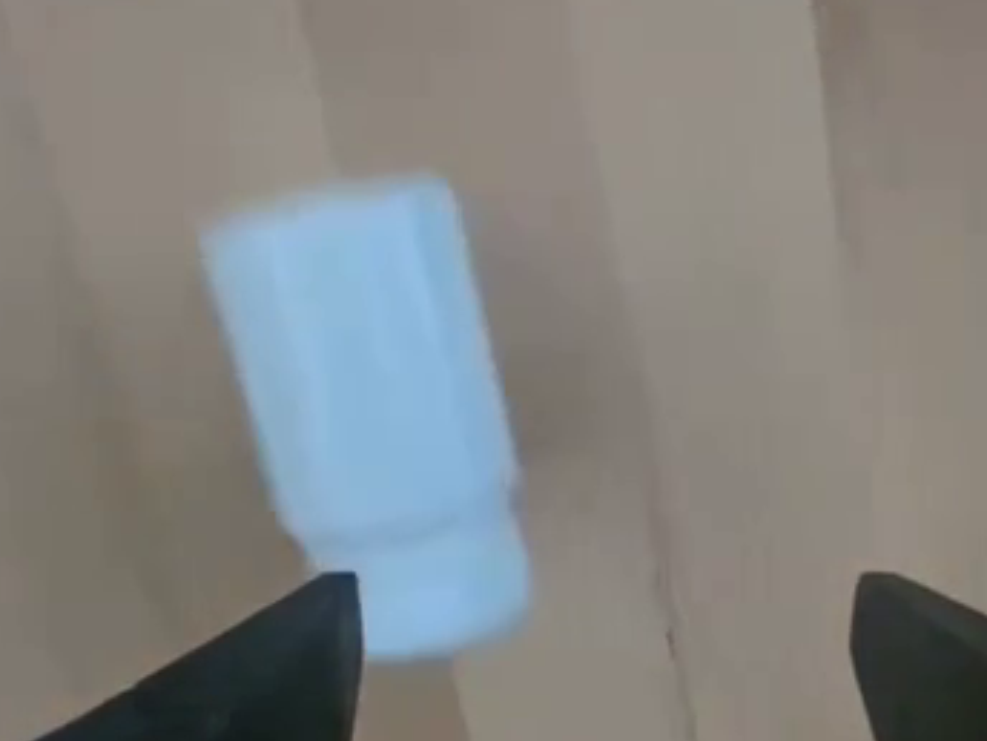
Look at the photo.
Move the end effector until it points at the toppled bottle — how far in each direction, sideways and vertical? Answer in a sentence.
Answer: The horizontal and vertical correction to target the toppled bottle is 3.4 cm to the left and 1.1 cm up.
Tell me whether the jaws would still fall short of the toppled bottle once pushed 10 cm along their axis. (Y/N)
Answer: N.
